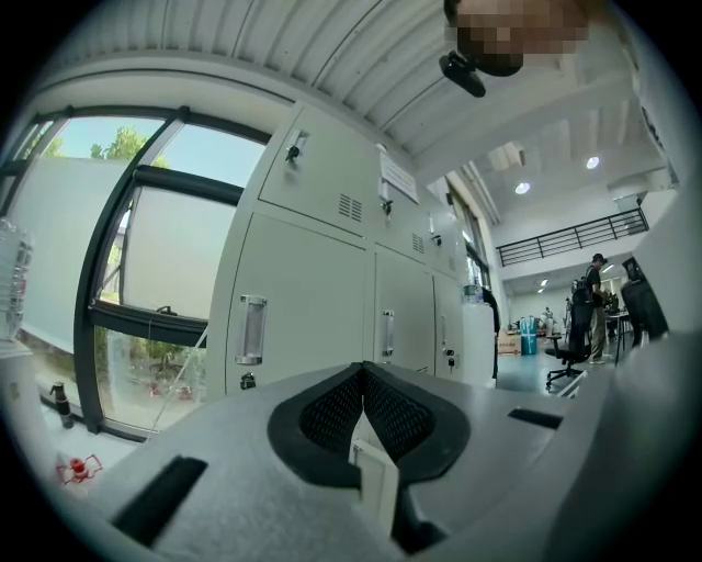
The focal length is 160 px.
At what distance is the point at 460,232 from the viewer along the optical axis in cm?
93.3

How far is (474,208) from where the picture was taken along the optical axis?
4347 mm

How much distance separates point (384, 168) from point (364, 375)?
0.640 m

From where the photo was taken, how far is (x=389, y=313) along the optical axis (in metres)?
0.410

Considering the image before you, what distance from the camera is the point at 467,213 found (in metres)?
4.290

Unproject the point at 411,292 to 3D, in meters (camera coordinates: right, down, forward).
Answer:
(0.167, 0.033, 0.481)

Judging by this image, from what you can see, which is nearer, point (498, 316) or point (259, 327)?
point (259, 327)

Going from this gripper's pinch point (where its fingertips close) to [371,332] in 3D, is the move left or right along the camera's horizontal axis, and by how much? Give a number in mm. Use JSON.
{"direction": "right", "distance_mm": 26}

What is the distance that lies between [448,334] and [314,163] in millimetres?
720

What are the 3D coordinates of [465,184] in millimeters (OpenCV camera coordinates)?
(2993, -2646, 3675)

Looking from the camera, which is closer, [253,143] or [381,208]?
[381,208]

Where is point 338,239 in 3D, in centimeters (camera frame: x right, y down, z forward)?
(-3.9, -9.1, 35.5)

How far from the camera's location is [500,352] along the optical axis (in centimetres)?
297.7

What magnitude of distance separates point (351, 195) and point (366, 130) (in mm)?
1277

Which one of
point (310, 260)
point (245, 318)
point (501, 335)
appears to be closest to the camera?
point (245, 318)

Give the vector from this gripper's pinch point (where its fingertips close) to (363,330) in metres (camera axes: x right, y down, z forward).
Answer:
(0.008, 0.054, 0.242)

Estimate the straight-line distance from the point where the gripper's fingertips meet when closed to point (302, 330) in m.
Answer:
0.196

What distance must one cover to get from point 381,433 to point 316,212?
36.3 centimetres

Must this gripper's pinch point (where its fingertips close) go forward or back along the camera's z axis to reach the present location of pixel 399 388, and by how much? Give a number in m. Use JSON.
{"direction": "back", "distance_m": 0.035}

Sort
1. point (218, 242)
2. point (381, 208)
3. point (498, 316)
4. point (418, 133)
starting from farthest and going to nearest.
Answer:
1. point (498, 316)
2. point (418, 133)
3. point (218, 242)
4. point (381, 208)

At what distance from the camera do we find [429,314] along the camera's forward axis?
52.3 cm

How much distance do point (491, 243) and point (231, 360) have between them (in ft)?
20.595

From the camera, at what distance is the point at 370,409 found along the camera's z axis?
0.091 m

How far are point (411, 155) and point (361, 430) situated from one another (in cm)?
215.7

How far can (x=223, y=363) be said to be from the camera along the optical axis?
191 millimetres

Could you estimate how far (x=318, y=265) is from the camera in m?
0.317

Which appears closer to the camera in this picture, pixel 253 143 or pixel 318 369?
pixel 318 369
